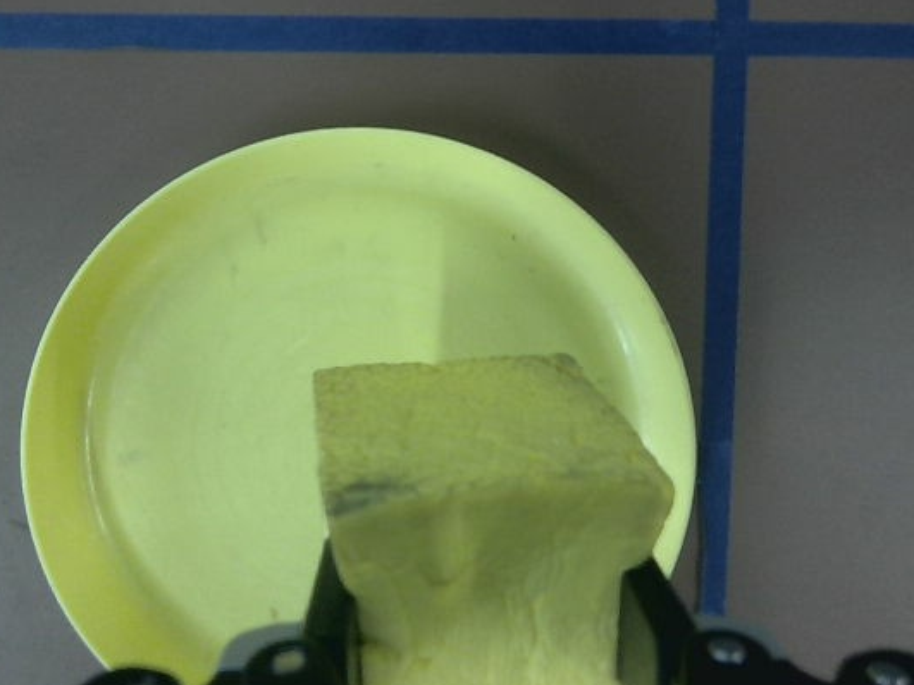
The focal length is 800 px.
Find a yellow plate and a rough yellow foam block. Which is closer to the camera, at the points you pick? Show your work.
Yellow plate: at (308, 250), depth ≈ 22.8 cm
Rough yellow foam block: at (493, 494), depth ≈ 13.0 cm
Compare the depths: 13.0 < 22.8
Answer: rough yellow foam block
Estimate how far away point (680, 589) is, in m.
0.249
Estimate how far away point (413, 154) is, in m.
0.217
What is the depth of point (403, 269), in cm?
23.0
